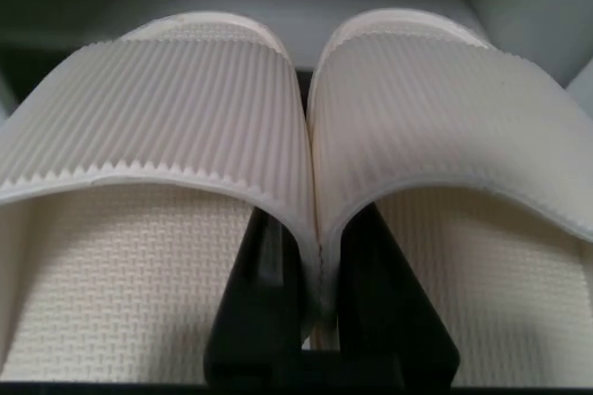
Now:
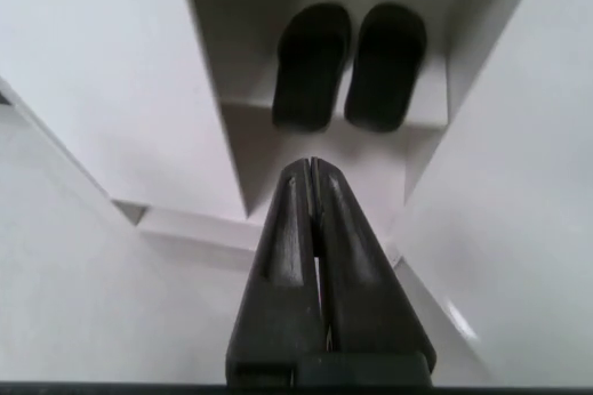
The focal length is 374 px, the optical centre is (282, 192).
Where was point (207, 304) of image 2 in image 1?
out of view
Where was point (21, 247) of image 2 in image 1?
out of view
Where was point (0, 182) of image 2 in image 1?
out of view
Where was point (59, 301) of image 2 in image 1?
out of view
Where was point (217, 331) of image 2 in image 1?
out of view
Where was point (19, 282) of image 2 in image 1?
out of view
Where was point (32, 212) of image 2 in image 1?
out of view
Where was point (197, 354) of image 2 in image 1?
out of view
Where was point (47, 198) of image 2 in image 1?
out of view
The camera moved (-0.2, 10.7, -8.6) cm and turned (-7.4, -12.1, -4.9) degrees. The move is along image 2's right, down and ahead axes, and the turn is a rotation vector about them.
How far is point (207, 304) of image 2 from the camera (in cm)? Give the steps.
Same point in image 1: out of view, so can't triangulate
Depth ≈ 78.7 cm
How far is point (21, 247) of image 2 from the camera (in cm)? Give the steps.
Same point in image 1: out of view, so can't triangulate
Depth ≈ 87.9 cm
